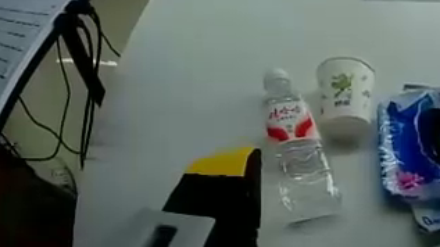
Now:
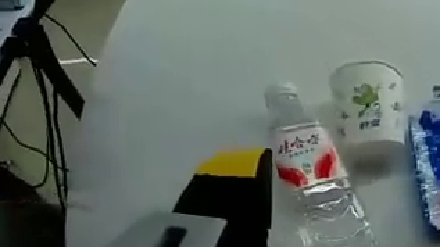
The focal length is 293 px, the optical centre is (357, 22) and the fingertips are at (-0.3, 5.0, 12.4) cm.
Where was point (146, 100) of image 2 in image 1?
[163, 83]
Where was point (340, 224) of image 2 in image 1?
[313, 182]
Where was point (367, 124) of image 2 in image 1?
[340, 103]
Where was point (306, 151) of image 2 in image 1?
[290, 116]
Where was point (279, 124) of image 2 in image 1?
[271, 98]
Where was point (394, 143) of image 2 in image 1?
[361, 121]
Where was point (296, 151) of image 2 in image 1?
[282, 117]
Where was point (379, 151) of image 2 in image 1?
[350, 130]
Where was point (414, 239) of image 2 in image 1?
[374, 201]
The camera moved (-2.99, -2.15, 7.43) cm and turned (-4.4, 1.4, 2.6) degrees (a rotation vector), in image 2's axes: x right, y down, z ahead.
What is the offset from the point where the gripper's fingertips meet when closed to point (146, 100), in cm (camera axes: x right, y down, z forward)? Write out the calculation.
Match in image 1: (163, 83)
Lens distortion: too large to triangulate
Depth ≈ 25.5 cm
Right of the camera ≈ -23.4 cm
Down from the camera ≈ 8.7 cm
Offset = (right, down, depth) − fingertips = (-23.4, 8.7, 25.5) − (-0.3, 5.0, 12.4) = (-23.1, 3.7, 13.1) cm
Between the fingers? no
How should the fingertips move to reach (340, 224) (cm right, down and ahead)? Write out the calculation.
Match in image 1: (313, 182)
Lens distortion: too large to triangulate
Depth ≈ 20.0 cm
Right of the camera ≈ -1.4 cm
Down from the camera ≈ 16.6 cm
Offset = (right, down, depth) − fingertips = (-1.4, 16.6, 20.0) − (-0.3, 5.0, 12.4) = (-1.1, 11.6, 7.6) cm
Between the fingers? no
